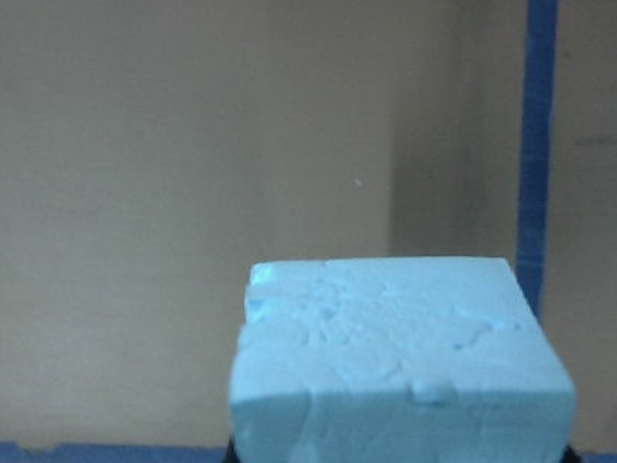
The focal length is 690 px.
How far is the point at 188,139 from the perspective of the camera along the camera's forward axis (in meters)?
0.238

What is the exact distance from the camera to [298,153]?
0.237m

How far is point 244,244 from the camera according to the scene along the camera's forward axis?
24.6 cm

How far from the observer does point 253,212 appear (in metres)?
0.243

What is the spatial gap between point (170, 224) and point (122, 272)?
26 millimetres

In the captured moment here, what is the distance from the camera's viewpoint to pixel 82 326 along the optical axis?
0.257m

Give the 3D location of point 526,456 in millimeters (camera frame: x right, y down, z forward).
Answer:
(38, 39, 121)

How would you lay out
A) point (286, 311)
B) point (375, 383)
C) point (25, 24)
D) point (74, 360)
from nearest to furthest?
point (375, 383) → point (286, 311) → point (25, 24) → point (74, 360)

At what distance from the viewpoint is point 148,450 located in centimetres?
26.7

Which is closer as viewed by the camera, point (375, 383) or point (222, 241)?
point (375, 383)

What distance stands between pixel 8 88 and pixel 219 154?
0.076 m

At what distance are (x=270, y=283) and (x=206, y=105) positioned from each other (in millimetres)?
100

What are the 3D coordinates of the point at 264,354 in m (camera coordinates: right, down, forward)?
(-0.008, 0.023, 0.130)

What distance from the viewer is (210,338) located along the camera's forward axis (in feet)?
0.837

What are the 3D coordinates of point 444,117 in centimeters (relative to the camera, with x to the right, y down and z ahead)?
(4.6, -3.9, 23.0)

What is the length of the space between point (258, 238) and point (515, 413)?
0.459 feet

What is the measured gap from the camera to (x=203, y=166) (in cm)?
24.0

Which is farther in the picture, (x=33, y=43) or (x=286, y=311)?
(x=33, y=43)

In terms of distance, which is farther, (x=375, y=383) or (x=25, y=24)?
(x=25, y=24)

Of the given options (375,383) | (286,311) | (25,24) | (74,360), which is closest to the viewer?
(375,383)

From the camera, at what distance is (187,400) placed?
0.858 ft

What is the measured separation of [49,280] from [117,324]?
2.9 cm

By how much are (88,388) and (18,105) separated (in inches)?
4.16
